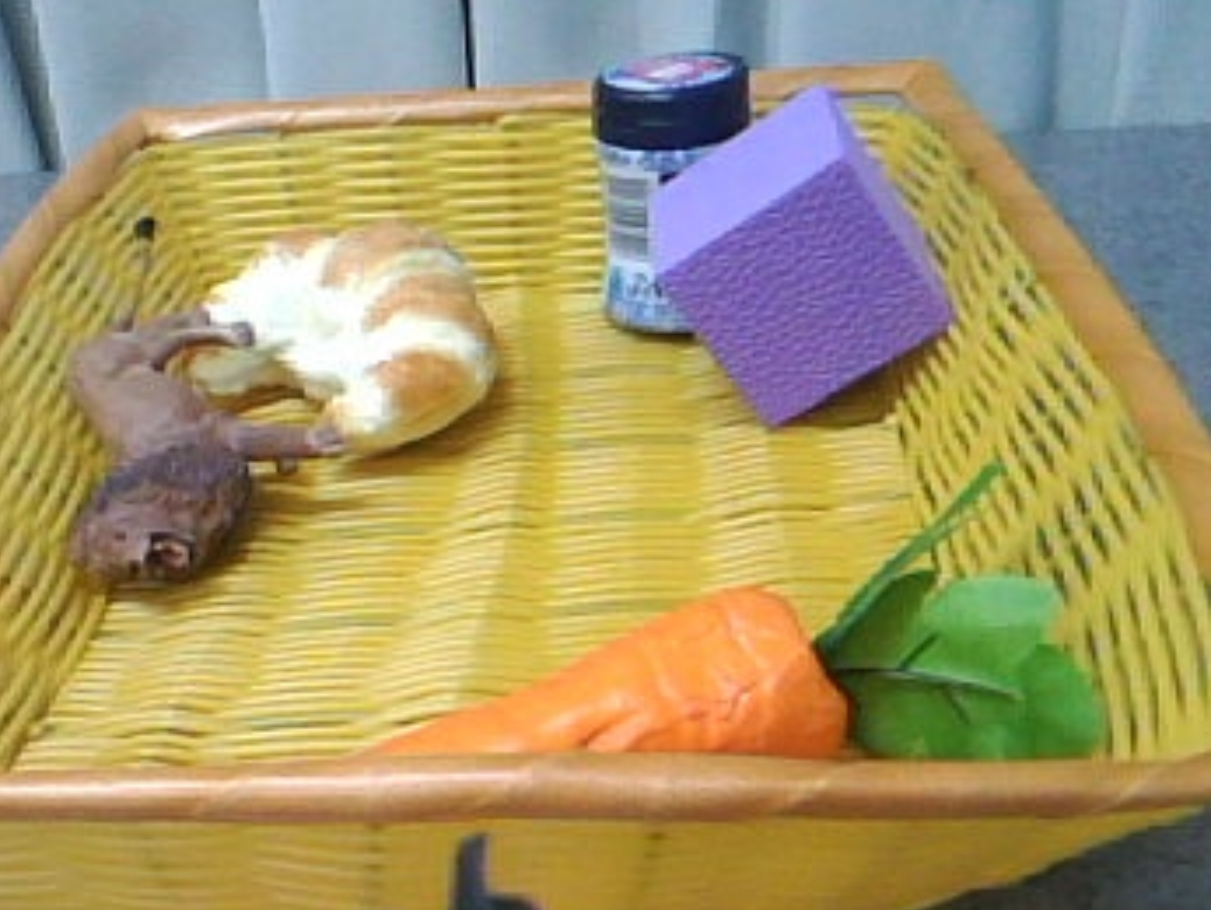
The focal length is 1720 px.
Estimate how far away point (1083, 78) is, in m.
0.706
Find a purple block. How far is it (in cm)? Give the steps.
Position in the image: (789, 246)
Endpoints: (721, 148), (866, 372)
Span in the image = √((866 − 721)² + (372 − 148)²) = 267 px
Real span ≈ 7.6 cm
Depth = focal length × real span ÷ span in the image = 1720 × 7.6 ÷ 267 = 49.0 cm
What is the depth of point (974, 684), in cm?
33.5
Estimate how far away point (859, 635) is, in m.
0.345
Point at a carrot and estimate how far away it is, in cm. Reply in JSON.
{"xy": [719, 673], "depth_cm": 32.6}
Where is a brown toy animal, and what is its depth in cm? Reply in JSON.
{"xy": [166, 505], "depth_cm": 43.9}
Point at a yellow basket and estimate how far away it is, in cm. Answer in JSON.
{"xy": [603, 470], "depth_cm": 49.0}
